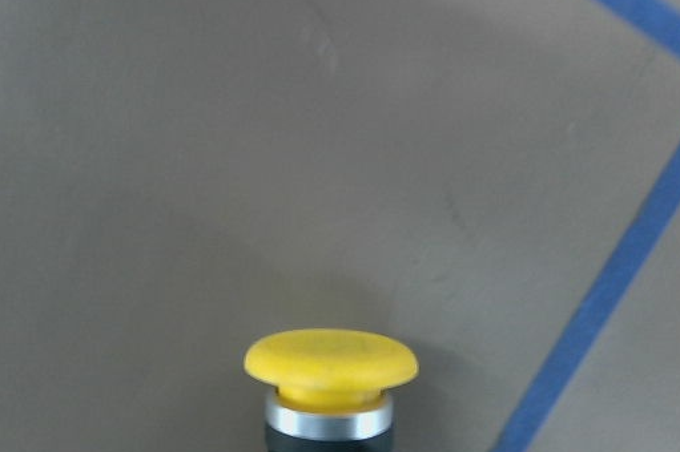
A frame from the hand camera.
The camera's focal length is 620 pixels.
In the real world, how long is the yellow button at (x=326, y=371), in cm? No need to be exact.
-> 4 centimeters
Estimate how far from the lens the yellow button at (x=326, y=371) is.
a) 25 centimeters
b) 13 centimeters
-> b
